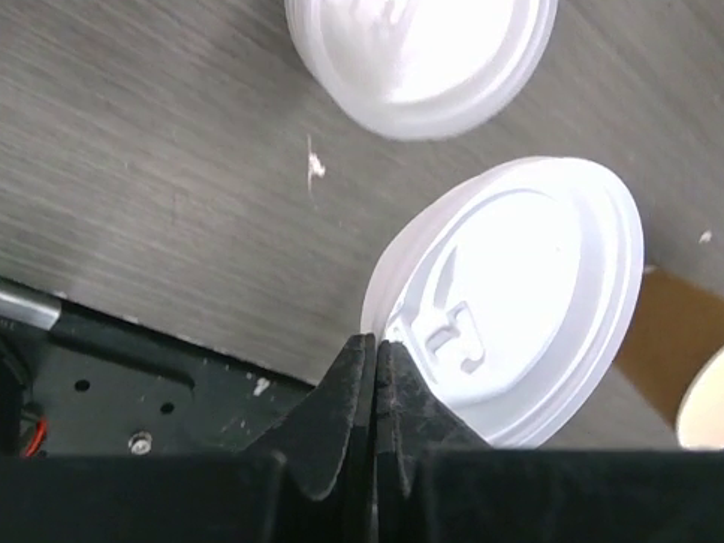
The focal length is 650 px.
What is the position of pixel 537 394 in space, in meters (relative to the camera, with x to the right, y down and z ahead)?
(0.052, 0.036, 0.188)

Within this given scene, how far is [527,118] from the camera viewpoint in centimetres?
31.6

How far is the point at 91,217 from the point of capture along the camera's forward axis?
0.26 meters

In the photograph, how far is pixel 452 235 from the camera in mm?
142

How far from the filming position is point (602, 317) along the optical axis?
0.19 m

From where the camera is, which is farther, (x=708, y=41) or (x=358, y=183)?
(x=708, y=41)

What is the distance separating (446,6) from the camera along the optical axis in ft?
0.71

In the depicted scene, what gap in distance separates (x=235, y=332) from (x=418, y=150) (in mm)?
122

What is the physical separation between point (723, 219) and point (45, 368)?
400mm

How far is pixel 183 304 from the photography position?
293 mm

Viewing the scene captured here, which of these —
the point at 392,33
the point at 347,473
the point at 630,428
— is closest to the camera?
the point at 347,473

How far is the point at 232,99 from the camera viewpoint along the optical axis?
0.26 meters

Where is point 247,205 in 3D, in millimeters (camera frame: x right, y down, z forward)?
(-49, -28, 282)

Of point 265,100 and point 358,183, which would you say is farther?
point 358,183

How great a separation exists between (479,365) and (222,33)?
0.521 ft

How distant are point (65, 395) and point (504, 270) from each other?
21.2 centimetres

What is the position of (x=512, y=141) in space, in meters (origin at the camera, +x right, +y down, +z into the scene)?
(0.075, -0.065, 0.319)

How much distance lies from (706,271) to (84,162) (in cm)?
38.9

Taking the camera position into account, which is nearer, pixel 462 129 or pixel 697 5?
pixel 462 129

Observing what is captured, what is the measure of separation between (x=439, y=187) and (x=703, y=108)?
170mm

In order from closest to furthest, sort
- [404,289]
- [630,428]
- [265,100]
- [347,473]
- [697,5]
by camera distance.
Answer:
[347,473] → [404,289] → [265,100] → [697,5] → [630,428]

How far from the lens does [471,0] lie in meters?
0.22

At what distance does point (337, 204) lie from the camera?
0.30 metres
